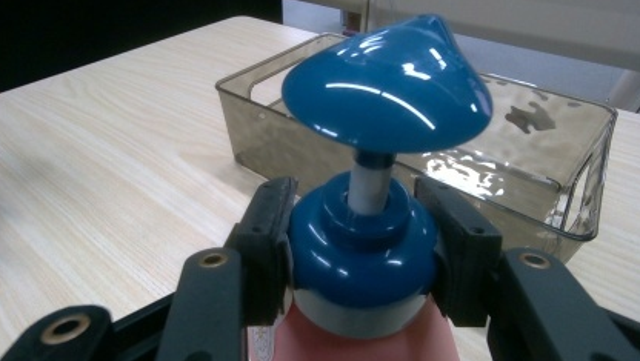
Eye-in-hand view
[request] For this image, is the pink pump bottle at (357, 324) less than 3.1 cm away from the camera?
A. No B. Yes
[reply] A.
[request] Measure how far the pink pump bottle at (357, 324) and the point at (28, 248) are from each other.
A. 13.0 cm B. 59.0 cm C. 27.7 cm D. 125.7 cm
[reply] C.
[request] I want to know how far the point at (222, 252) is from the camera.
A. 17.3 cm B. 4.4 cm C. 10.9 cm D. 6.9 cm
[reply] D.
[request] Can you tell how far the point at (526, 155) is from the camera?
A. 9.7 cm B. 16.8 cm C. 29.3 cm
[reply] C.
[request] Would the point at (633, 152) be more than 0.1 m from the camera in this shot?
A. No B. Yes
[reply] B.
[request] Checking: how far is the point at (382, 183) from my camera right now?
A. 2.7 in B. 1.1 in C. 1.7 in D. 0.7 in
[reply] A.
